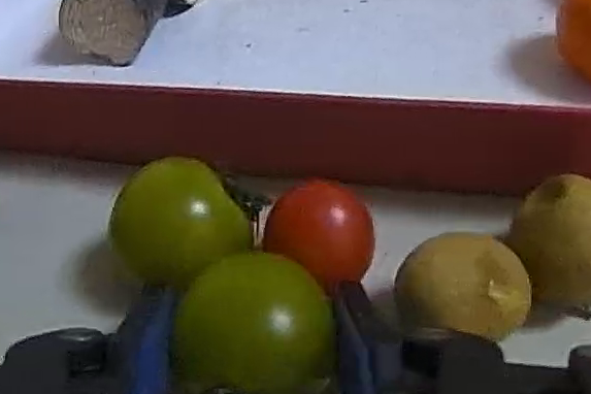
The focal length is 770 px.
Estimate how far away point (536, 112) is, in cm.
17.1
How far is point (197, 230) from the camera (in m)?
0.167
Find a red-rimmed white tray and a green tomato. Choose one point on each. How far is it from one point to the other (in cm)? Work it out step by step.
Red-rimmed white tray: pixel (367, 30), depth ≈ 27.3 cm
Green tomato: pixel (253, 324), depth ≈ 12.4 cm
Difference across the image ≈ 7.7 cm
Depth difference = 27.3 − 12.4 = 14.9 cm
Distance = √(difference across the image² + depth difference²) = √(7.7² + 14.9²) = 16.8 cm
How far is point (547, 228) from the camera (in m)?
0.157
